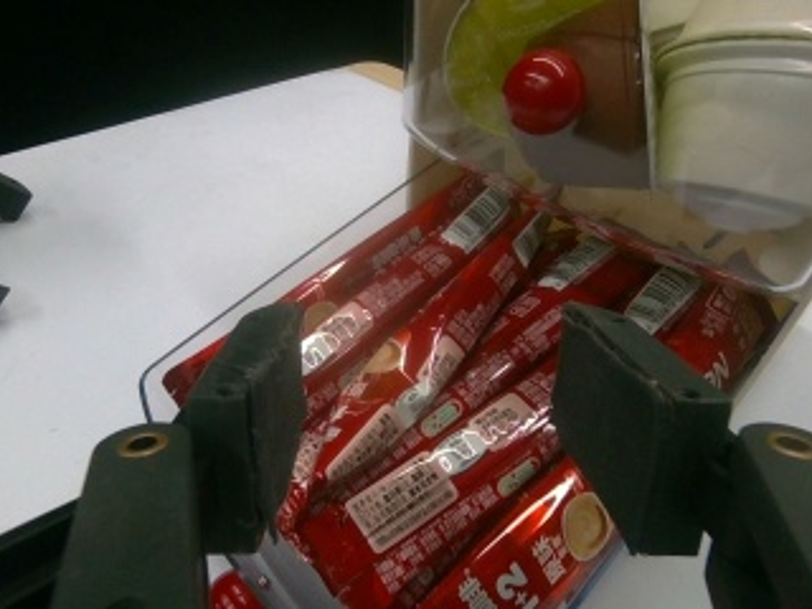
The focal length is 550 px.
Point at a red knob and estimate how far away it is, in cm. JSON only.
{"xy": [544, 82], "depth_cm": 11.4}
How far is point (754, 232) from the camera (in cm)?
12.7
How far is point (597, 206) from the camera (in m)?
0.142
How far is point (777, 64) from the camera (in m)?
0.109
